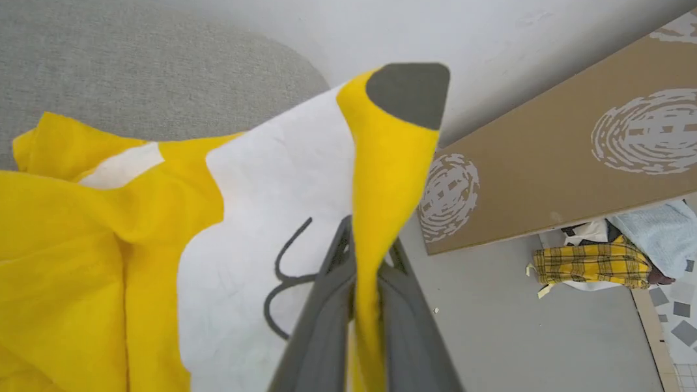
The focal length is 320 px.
Find the depth of pixel 457,49.
A: 48.2 centimeters
B: 168.6 centimeters
C: 90.1 centimeters
D: 315.3 centimeters
A
camera to pixel 150,79 distance pls
A: 52.3 centimeters
B: 24.7 centimeters
C: 110.5 centimeters
B
Find the distance between the brown patterned board seen at 601,144 and the camera.
A: 277.8 centimeters
B: 47.1 centimeters
C: 85.1 centimeters
D: 153.7 centimeters
B
In this picture, how far from the camera is pixel 595,49?
A: 76.1 centimeters
B: 112.9 centimeters
C: 167.7 centimeters
D: 51.2 centimeters
D
the depth at pixel 458,71?
A: 87.4 centimeters
B: 52.7 centimeters
B
What's the depth of pixel 563,71 in this frame?
A: 181.8 centimeters
B: 123.0 centimeters
C: 83.3 centimeters
D: 56.4 centimeters
D
